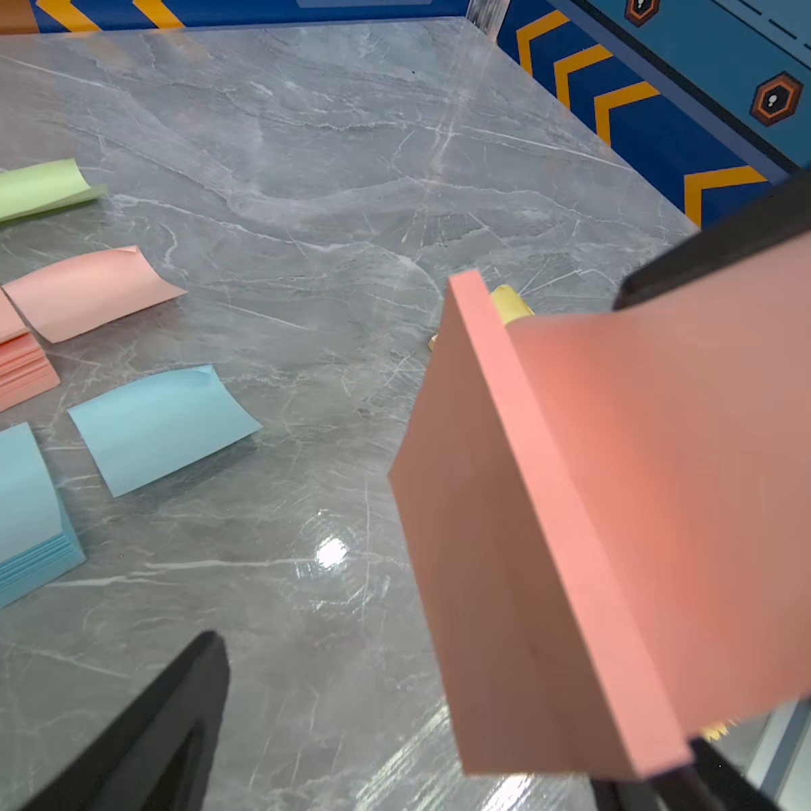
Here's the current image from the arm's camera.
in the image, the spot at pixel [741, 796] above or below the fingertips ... below
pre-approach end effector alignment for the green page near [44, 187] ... 24.2 centimetres left, 6.9 centimetres up
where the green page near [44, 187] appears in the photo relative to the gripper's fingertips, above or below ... above
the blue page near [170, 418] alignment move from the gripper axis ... 13.1 centimetres left, 3.7 centimetres down
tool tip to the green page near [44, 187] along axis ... 27.3 centimetres
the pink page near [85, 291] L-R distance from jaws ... 19.8 centimetres left
